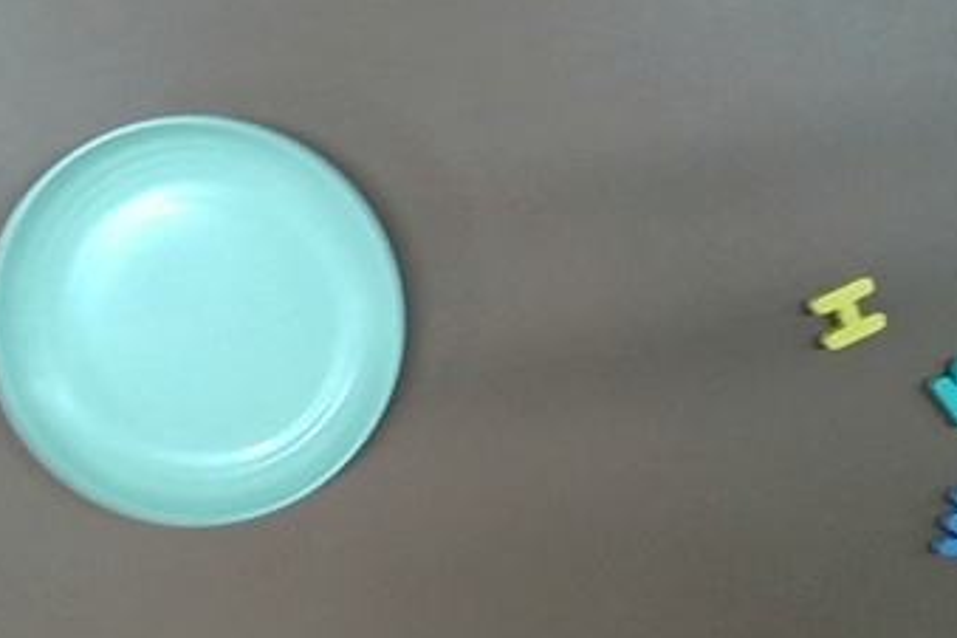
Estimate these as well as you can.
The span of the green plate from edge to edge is 0.200m.
